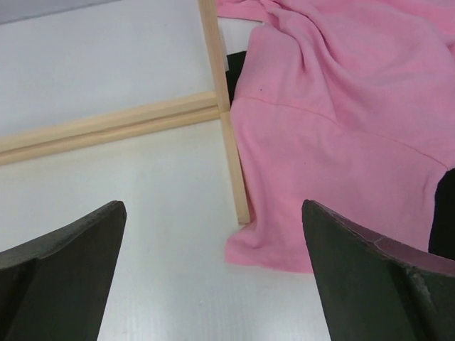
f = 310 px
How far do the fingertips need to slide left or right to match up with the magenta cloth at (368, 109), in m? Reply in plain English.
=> Should be 0.135 meters to the right.
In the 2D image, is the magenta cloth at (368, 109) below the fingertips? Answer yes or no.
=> No.
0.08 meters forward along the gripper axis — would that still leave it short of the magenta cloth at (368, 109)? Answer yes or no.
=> yes
